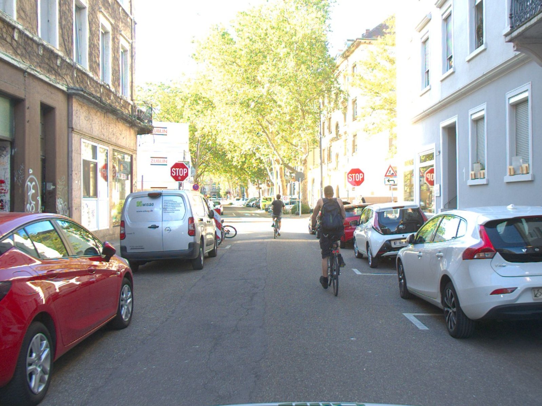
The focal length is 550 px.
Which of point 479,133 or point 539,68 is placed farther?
point 479,133

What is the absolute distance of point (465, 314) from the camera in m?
6.01

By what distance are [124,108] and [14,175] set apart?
922cm

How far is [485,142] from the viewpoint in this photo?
1508cm

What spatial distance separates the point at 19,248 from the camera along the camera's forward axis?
4423 millimetres

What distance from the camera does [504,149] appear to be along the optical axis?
1369 cm

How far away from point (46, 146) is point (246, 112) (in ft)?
110

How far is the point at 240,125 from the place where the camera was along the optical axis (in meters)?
48.8

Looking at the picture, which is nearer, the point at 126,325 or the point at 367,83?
the point at 126,325

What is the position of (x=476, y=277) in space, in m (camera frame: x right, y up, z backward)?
(2.22, -0.76, -5.82)

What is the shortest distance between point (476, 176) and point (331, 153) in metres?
47.4

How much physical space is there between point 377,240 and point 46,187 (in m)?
9.21

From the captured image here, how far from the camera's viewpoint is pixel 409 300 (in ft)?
28.3

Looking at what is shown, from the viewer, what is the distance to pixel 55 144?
15.5 m

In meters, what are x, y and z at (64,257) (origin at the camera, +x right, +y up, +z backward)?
(-1.94, -0.49, -5.23)

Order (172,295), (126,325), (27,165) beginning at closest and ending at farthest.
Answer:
(126,325) < (172,295) < (27,165)

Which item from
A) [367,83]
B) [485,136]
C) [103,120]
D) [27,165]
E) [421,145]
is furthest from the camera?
[367,83]

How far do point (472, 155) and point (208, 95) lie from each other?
40.6 m

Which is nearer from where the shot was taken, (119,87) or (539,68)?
(539,68)

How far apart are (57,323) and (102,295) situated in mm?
1283

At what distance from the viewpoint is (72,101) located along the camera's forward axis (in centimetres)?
1642

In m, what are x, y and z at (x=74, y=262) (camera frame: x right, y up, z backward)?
(-1.89, -0.54, -5.35)

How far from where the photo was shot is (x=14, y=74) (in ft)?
42.7
